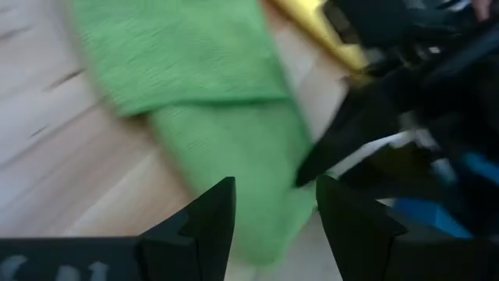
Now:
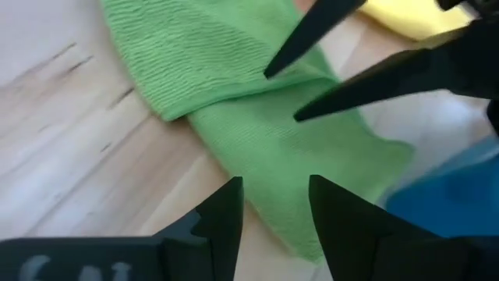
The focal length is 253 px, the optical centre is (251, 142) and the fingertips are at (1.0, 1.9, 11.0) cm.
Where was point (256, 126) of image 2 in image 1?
[217, 134]
